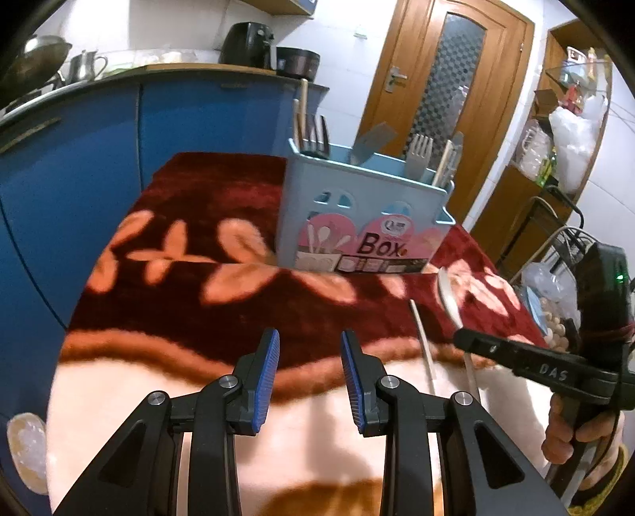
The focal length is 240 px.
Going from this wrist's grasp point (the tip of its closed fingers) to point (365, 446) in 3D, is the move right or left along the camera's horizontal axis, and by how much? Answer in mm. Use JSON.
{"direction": "right", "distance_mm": 35}

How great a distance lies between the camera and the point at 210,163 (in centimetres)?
38.3

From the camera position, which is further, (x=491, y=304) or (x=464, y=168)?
(x=464, y=168)

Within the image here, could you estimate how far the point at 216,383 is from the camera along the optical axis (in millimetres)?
75

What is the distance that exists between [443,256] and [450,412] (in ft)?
1.093

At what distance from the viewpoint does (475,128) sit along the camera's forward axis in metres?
1.019

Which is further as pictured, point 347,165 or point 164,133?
point 164,133

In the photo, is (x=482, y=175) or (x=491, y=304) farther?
(x=482, y=175)

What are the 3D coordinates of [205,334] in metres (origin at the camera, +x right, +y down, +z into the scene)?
(-0.077, 0.046, 0.162)

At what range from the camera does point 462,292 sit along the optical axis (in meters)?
0.269

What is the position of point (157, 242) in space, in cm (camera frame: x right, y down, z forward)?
(-16.8, -3.2, 22.8)

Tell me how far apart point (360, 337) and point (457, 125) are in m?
1.506

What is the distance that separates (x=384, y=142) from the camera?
209 mm

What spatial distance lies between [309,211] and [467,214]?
1.565 meters

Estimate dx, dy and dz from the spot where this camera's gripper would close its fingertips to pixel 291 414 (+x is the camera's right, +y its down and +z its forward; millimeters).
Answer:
(-13, 56, 6)

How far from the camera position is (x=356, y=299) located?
0.728ft

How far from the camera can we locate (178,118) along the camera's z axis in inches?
19.57

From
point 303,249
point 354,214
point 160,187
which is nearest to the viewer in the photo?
point 354,214

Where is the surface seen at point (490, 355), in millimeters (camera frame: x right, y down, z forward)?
(131, 61, 137)

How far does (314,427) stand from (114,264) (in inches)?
8.91

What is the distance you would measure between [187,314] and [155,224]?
14.0 centimetres

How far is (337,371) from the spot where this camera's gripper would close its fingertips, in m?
0.055

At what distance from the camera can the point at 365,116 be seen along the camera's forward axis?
1.248 meters

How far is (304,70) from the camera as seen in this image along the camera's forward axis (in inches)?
39.77

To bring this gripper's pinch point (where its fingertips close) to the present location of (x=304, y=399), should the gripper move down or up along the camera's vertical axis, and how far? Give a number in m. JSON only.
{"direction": "down", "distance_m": 0.049}

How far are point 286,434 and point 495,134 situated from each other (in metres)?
1.664

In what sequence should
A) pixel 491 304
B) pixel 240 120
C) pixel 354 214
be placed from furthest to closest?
1. pixel 240 120
2. pixel 491 304
3. pixel 354 214
